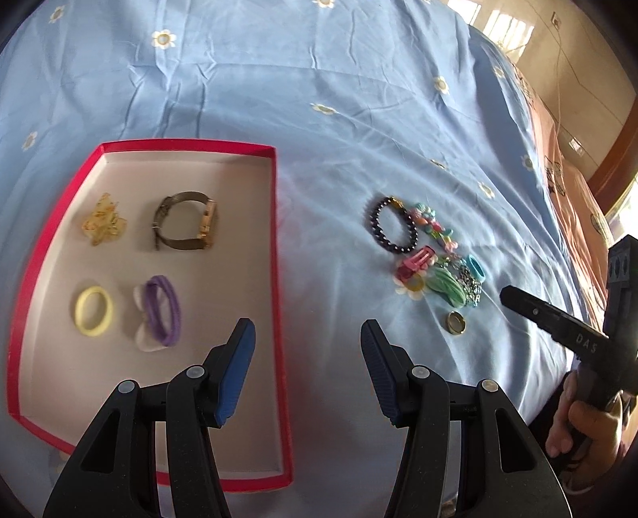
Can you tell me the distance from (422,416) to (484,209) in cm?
36.5

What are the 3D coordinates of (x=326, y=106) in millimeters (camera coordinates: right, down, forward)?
(15, -261, 368)

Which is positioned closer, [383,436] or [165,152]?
[383,436]

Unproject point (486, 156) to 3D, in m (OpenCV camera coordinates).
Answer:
(0.427, -0.259, 0.484)

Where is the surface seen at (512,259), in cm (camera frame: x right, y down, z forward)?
(28.9, 0.0, 28.7)

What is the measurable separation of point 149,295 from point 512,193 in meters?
0.708

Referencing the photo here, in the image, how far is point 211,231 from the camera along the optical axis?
0.588ft

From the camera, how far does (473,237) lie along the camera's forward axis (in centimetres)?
28.4

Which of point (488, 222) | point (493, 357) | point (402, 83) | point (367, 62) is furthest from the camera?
point (402, 83)

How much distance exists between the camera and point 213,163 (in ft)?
0.763

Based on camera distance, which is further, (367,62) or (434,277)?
(367,62)

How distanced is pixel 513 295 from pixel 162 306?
0.267m

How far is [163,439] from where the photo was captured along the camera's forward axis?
0.101 meters

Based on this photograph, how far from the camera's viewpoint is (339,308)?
0.182 metres

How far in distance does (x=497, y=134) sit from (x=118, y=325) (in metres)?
0.820

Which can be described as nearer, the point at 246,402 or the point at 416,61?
the point at 246,402

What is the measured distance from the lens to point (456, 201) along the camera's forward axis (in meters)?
0.308

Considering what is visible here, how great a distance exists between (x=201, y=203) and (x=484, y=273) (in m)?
0.320

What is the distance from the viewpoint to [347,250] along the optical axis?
0.218 meters

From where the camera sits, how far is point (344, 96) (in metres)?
0.379

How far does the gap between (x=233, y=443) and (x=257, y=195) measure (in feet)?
0.678

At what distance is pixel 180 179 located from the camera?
21.1 cm

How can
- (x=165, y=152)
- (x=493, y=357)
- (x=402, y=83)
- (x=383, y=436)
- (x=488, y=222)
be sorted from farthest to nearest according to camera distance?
1. (x=402, y=83)
2. (x=488, y=222)
3. (x=165, y=152)
4. (x=493, y=357)
5. (x=383, y=436)
